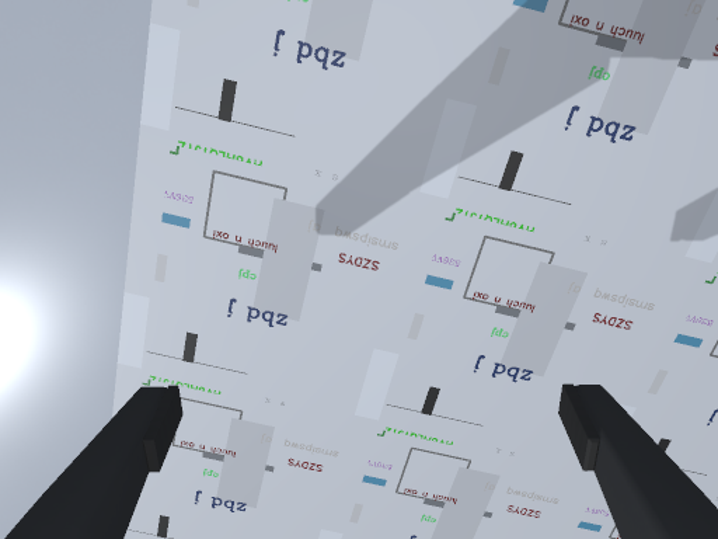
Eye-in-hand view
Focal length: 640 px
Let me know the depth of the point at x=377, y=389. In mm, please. roughly 164 mm
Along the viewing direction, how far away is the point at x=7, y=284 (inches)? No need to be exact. roughly 6 in
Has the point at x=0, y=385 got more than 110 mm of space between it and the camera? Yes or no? yes
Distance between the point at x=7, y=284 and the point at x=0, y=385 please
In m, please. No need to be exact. roughly 0.03 m
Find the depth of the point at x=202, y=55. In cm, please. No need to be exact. roughly 13 cm
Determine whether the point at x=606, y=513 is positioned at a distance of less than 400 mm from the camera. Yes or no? yes
